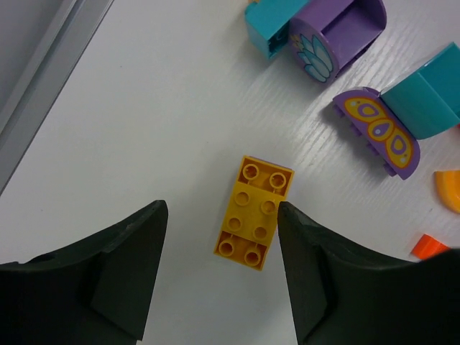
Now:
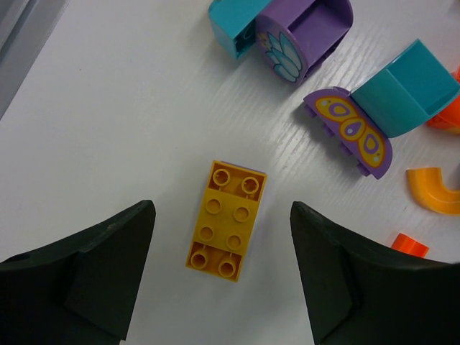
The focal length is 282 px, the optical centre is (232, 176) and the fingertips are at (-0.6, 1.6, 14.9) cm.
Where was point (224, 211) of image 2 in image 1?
[251, 203]
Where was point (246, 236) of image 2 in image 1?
[272, 228]
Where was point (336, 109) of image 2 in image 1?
[365, 110]
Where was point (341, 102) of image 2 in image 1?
[370, 103]
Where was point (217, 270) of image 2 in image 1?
[243, 259]
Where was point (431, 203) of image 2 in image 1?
[458, 206]
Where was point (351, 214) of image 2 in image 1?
[375, 213]
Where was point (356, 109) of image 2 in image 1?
[385, 110]
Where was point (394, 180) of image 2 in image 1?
[421, 181]
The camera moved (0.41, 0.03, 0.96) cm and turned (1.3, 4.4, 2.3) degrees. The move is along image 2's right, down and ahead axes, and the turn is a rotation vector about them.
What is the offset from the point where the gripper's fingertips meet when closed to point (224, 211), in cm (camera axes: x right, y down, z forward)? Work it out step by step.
Same point in image 1: (251, 203)
Lens distortion: small
Corrected for the turn = (251, 203) rotated by (-1.3, -4.4, -2.3) degrees = (231, 209)
Shift in x = 231 - 224 = 7 px, too small to triangulate
Estimated depth ≈ 15.6 cm
Right of the camera = (x - centre x) · depth / focal length = (224 - 232) · 15.6 / 282 = -0.4 cm
Down from the camera = (y - centre y) · depth / focal length = (211 - 176) · 15.6 / 282 = 1.9 cm
Offset = (right, down, depth) - fingertips = (-0.4, 1.9, 15.6) - (-0.6, 1.6, 14.9) = (0.2, 0.3, 0.7) cm
Between the fingers? yes
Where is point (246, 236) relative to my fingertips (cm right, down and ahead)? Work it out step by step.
Same point in image 1: (272, 228)
Lens distortion: small
Corrected for the turn = (272, 228) rotated by (-1.3, -4.4, -2.3) degrees = (252, 233)
Shift in x = 252 - 246 = 6 px, too small to triangulate
Estimated depth ≈ 15.5 cm
Right of the camera = (x - centre x) · depth / focal length = (246 - 232) · 15.5 / 282 = 0.8 cm
Down from the camera = (y - centre y) · depth / focal length = (236 - 176) · 15.5 / 282 = 3.3 cm
Offset = (right, down, depth) - fingertips = (0.8, 3.3, 15.5) - (-0.6, 1.6, 14.9) = (1.4, 1.7, 0.6) cm
Between the fingers? maybe
